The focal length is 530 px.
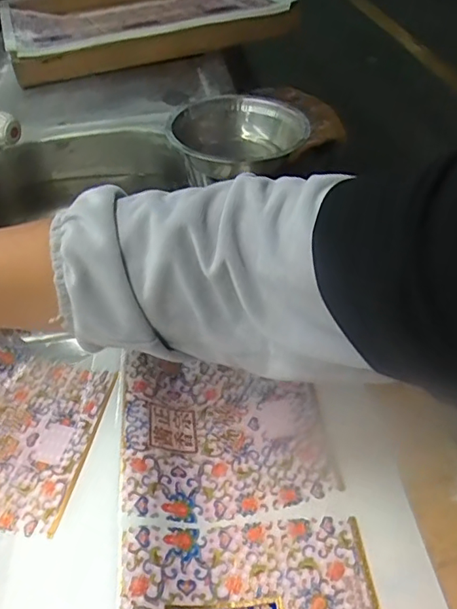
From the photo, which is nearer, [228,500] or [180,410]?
[228,500]

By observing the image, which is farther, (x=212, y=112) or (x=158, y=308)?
(x=212, y=112)

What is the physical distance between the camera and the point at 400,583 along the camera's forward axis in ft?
0.991

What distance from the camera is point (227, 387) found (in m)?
0.404

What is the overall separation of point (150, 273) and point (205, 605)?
190 mm

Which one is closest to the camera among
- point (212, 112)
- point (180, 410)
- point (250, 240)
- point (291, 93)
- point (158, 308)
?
point (250, 240)

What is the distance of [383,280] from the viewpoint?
23.1cm

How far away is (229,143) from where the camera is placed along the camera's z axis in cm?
67.8

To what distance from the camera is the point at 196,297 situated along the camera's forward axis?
294mm

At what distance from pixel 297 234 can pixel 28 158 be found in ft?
2.060

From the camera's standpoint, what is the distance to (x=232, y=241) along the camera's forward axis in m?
0.273

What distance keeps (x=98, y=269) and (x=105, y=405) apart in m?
0.137

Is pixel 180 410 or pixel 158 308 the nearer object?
pixel 158 308

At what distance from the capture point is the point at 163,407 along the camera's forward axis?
0.385 meters

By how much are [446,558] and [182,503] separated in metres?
0.160

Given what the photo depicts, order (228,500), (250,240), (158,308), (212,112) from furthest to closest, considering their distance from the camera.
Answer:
(212,112) → (228,500) → (158,308) → (250,240)

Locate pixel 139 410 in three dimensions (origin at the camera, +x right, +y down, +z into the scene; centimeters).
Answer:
(-6.3, 7.5, 37.2)

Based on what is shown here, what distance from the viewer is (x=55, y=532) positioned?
331 millimetres

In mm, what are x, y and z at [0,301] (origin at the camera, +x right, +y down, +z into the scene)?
(-136, -2, 313)

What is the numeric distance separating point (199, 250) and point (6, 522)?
22.2cm

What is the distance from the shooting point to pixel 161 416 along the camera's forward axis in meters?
0.378

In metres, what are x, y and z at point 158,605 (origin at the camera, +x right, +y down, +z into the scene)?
(-0.039, 0.165, 0.290)

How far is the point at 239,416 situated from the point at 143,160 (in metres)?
0.509
